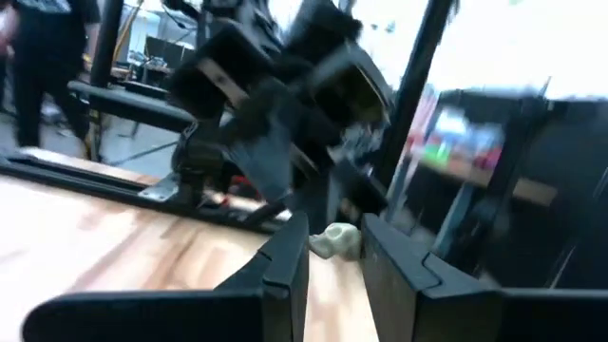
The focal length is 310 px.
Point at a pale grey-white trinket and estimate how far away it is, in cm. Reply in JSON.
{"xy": [332, 240], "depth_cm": 10.4}
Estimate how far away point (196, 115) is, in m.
0.202
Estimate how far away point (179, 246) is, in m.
0.489
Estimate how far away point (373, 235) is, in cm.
8.7
